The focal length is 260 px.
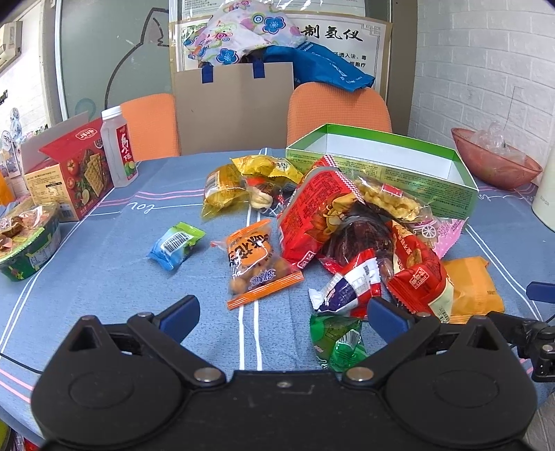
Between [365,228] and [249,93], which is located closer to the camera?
[365,228]

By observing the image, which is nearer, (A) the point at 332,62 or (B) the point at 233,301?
(B) the point at 233,301

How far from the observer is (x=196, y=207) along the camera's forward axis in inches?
13.59

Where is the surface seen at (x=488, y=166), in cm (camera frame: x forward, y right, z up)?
(38.7, 41.4, 14.7)

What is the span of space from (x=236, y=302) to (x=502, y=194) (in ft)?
1.825

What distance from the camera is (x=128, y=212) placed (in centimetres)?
33.9

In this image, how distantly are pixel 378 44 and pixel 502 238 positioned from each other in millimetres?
984

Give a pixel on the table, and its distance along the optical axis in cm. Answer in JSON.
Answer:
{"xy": [104, 264], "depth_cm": 25.0}

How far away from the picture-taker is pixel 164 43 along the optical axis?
0.783 metres

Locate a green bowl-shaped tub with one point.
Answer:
[28, 239]

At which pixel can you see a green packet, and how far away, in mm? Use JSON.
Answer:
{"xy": [338, 342], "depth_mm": 150}

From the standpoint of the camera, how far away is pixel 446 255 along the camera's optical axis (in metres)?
0.263

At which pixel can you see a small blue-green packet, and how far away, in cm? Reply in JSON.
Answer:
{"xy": [175, 245], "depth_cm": 24.5}

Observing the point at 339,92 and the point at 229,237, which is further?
the point at 339,92

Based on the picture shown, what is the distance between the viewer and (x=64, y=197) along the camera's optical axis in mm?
294

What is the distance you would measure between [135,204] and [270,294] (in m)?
0.276

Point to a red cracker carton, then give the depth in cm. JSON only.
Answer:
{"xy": [75, 170], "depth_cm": 30.3}

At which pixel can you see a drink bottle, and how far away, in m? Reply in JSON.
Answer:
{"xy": [120, 147], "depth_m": 0.382}

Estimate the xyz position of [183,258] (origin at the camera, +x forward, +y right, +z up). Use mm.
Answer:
(255, -106, -22)

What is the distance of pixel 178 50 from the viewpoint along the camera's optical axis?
2.539 feet

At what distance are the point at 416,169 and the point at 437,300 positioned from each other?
36.8 cm

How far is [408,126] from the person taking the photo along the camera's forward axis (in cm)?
104.5

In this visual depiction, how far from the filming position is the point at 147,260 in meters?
0.259
